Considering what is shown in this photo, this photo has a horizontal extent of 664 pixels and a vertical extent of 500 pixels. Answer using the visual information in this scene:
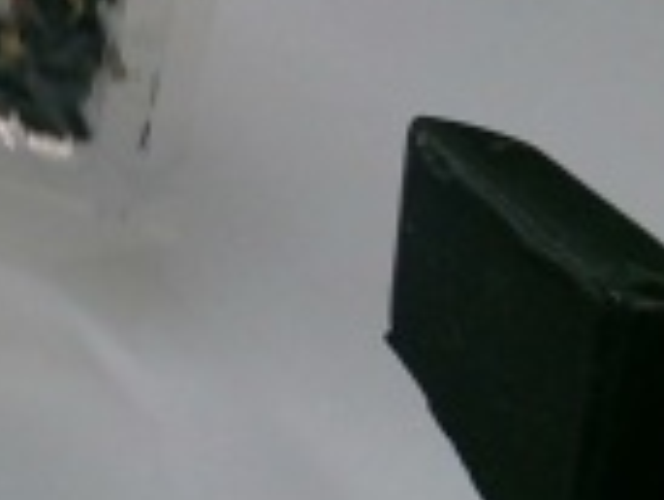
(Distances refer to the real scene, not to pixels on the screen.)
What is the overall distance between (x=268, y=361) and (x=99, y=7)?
0.395ft

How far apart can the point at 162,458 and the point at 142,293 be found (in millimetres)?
57

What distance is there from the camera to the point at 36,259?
31.3cm

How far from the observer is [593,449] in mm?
80

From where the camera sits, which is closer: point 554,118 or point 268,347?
point 268,347

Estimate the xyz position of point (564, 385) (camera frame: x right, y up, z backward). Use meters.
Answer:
(0.015, -0.009, -0.082)

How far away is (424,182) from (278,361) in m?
0.208

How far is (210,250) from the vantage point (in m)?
0.330

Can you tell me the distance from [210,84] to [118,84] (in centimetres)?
16.4

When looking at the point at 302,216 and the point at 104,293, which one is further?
the point at 302,216

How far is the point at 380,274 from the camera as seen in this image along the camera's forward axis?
0.334m

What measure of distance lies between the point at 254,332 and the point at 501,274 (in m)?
0.223

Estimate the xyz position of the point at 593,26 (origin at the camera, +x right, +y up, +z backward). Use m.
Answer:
(0.103, 0.092, -0.459)

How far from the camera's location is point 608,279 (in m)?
0.079

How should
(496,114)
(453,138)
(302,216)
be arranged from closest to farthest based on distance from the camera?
(453,138), (302,216), (496,114)

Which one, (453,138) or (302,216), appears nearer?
(453,138)

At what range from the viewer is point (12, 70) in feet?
0.762

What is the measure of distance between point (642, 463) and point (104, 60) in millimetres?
170

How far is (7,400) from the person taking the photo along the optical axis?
27.5cm

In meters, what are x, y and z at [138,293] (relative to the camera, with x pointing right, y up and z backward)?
(-0.057, -0.013, -0.311)

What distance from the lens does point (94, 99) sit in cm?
23.3

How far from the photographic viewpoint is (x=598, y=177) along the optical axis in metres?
0.385

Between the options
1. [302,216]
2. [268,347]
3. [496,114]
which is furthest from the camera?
[496,114]
